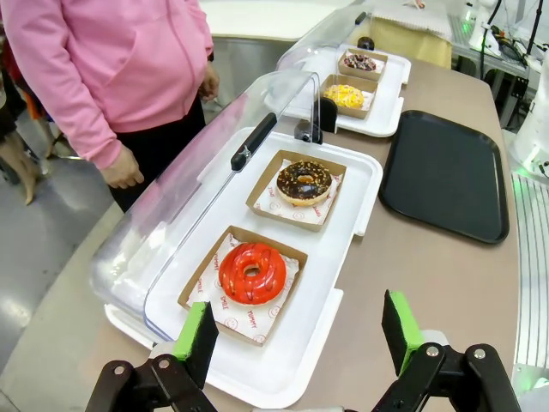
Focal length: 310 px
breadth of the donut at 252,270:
9.1 cm
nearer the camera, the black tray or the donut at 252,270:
the donut
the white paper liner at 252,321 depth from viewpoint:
40.3 cm
